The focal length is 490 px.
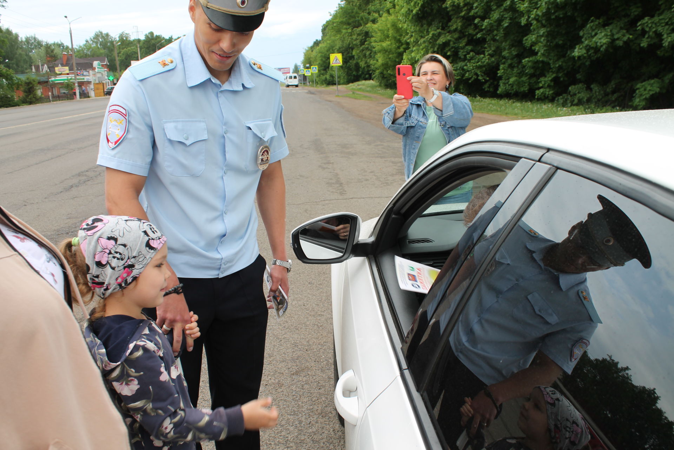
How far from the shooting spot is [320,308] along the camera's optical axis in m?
4.15

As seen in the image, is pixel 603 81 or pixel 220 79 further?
pixel 603 81

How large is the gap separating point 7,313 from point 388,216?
1.54m

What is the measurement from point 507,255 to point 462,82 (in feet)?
93.6

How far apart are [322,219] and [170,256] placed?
2.18ft

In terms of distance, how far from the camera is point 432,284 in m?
1.51

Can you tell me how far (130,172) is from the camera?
1.70 m

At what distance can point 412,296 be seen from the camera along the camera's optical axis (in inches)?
71.9

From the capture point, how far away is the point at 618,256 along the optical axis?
838mm

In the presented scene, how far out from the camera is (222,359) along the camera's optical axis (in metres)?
2.10

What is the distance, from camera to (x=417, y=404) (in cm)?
121

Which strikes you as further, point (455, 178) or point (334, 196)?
point (334, 196)

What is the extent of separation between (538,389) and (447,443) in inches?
9.5

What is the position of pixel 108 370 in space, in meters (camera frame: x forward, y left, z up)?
(1.25, 0.58, -0.37)

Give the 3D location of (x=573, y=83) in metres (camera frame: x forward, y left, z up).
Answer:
(21.41, -10.30, 6.13)

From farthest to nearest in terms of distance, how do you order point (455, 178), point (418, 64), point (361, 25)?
point (361, 25) > point (418, 64) > point (455, 178)

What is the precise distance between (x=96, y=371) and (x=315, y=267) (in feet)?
13.7

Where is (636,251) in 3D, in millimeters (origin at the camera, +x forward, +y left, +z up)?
(799, -486, -44)

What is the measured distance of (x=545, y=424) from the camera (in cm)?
89

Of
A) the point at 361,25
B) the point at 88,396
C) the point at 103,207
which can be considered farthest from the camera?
the point at 361,25

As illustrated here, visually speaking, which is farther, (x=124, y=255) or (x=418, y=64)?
(x=418, y=64)

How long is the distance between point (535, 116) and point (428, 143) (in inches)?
562

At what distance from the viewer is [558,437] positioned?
2.81 feet
